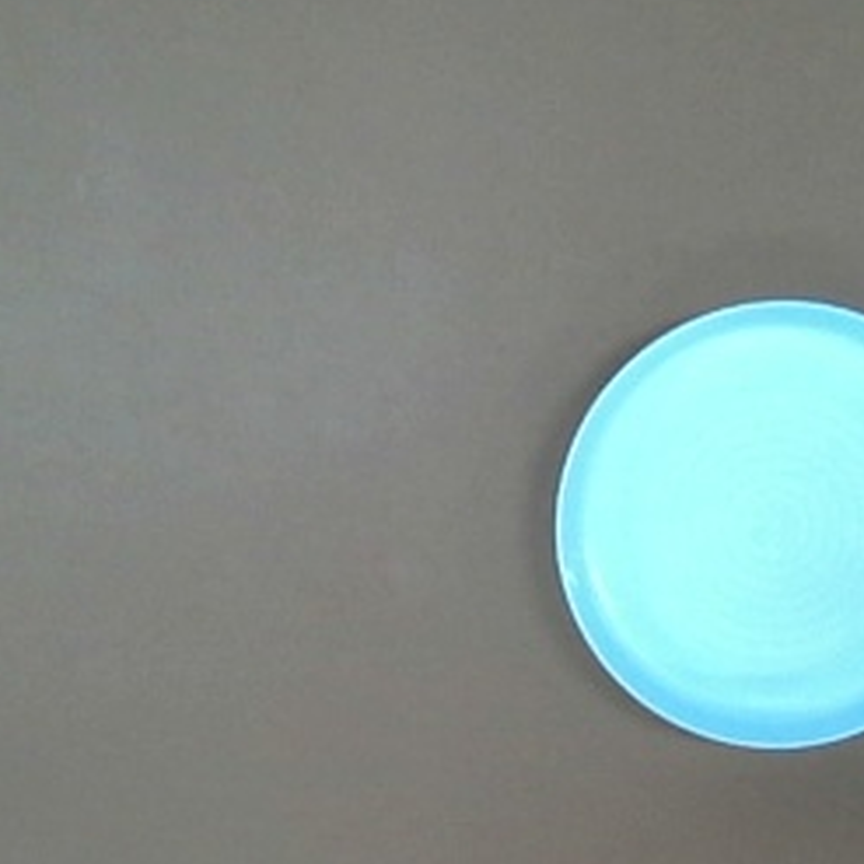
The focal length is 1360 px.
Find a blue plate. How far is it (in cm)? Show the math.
Position in the image: (781, 484)
Opposite edges: (780, 302), (780, 746)
Size in pixels = 746 − 302 = 444 px
Actual size ≈ 18.5 cm
Depth = focal length × actual size ÷ size in pixels = 1360 × 18.5 ÷ 444 = 56.7 cm
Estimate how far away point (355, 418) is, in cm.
57.8
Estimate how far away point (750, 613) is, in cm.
58.1
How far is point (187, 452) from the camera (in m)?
0.58
